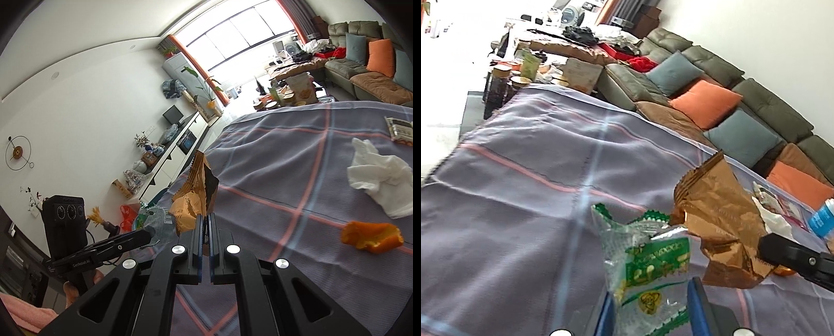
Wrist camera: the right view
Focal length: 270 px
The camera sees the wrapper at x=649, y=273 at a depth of 10 cm.
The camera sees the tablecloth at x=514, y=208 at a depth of 18 cm.
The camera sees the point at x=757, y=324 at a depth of 19 cm.
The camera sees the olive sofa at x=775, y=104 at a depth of 165 cm.
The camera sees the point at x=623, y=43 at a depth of 265 cm.
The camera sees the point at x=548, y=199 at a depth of 20 cm.
